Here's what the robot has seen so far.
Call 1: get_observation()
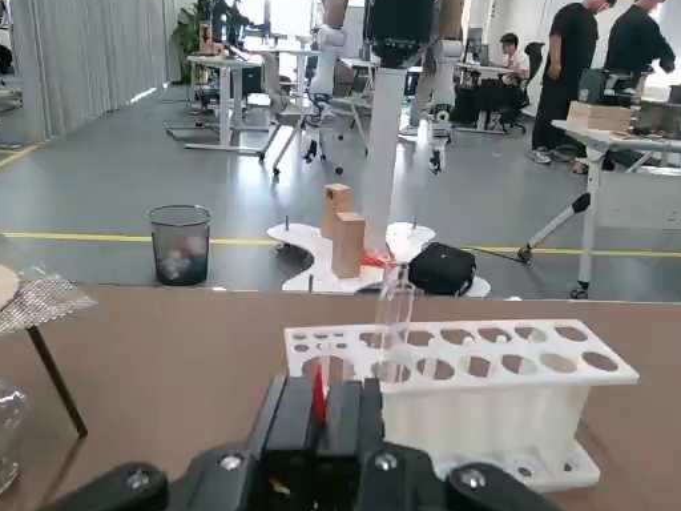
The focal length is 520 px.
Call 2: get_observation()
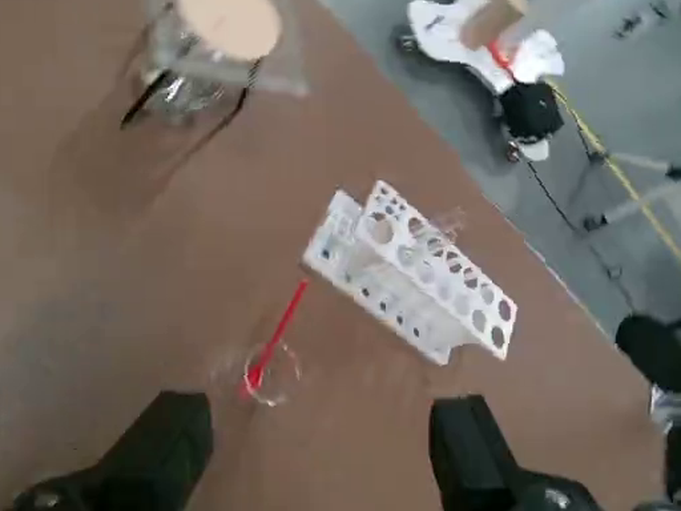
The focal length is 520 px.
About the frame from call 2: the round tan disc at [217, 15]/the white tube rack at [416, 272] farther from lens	the white tube rack
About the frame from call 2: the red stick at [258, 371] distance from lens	0.46 meters
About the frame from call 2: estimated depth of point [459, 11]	2.03 meters
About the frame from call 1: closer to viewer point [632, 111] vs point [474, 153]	point [632, 111]
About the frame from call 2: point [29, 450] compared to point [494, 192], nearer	point [29, 450]
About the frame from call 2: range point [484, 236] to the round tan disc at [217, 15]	0.47 meters
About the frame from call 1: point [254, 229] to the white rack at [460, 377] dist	2.59 meters
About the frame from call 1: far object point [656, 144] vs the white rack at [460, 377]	point [656, 144]
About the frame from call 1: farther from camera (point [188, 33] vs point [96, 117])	point [188, 33]
